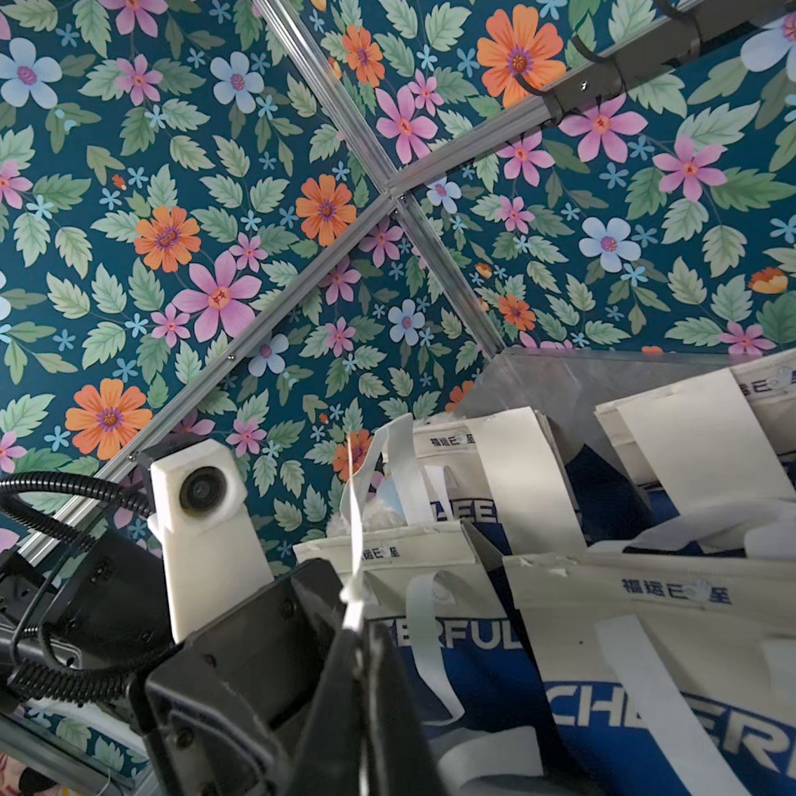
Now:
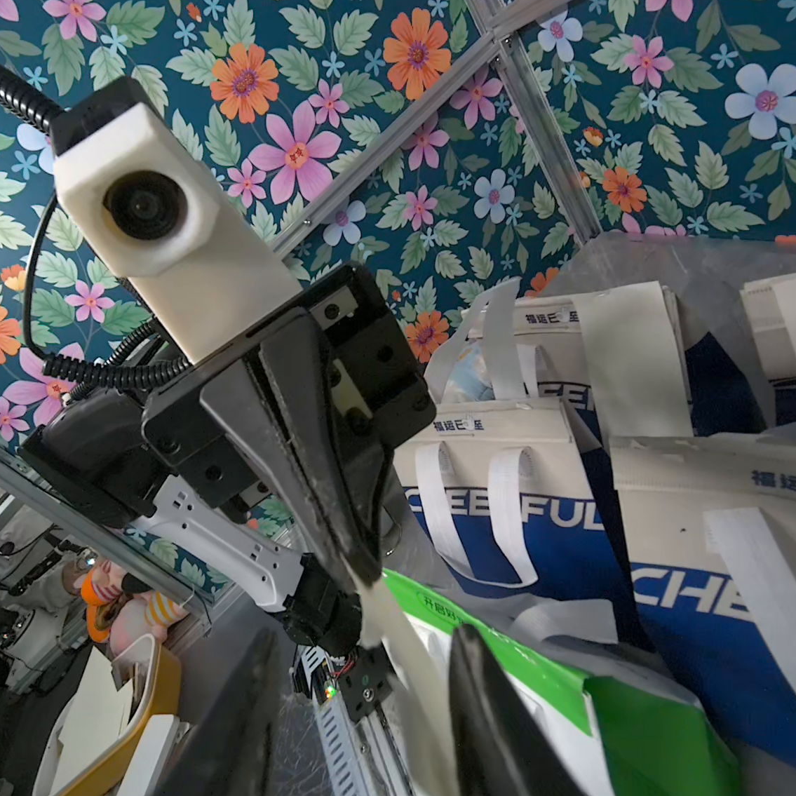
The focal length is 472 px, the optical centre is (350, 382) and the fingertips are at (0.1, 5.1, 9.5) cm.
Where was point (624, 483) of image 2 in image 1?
[523, 602]
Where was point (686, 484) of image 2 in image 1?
[574, 598]
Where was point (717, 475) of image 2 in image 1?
[596, 586]
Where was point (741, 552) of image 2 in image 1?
[628, 660]
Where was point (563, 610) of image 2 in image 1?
[484, 747]
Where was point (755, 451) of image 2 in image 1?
[619, 561]
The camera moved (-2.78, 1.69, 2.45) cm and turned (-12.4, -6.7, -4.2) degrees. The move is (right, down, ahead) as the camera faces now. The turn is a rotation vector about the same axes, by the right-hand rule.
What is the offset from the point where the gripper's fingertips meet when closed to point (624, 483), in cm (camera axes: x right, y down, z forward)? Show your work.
Same point in image 1: (523, 602)
Lens distortion: small
Without the rotation = (523, 602) rotated by (12.4, 6.7, 4.2) degrees = (560, 508)
Shift in x = 560 − 624 = -64 px
Pixels from centre = 560 − 350 = 210 px
Depth = (focal length × move right − pixels from centre × move ahead) ÷ shift = (472 × (-2.78) − 210 × 2.45) ÷ (-64) = (-1312.16 − 514.5) ÷ (-64) = -1826.66 ÷ (-64) = 28.5 cm
Right of the camera ≈ 16.5 cm
Down from the camera ≈ 5.7 cm
Offset = (right, down, depth) − fingertips = (16.5, 5.7, 28.5) − (0.1, 5.1, 9.5) = (16.4, 0.6, 19.0) cm
Between the fingers? no
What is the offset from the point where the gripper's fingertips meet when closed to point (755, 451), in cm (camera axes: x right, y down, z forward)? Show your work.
Same point in image 1: (619, 561)
Lens distortion: small
Without the rotation = (619, 561) rotated by (12.4, 6.7, 4.2) degrees = (667, 481)
Shift in x = 667 − 755 = -88 px
Pixels from centre = 667 − 350 = 317 px
Depth = (focal length × move right − pixels from centre × move ahead) ÷ shift = (472 × (-2.78) − 317 × 2.45) ÷ (-88) = (-1312.16 − 776.65) ÷ (-88) = -2088.81 ÷ (-88) = 23.7 cm
Right of the camera ≈ 20.3 cm
Down from the camera ≈ 3.3 cm
Offset = (right, down, depth) − fingertips = (20.3, 3.3, 23.7) − (0.1, 5.1, 9.5) = (20.2, -1.8, 14.2) cm
Between the fingers? no
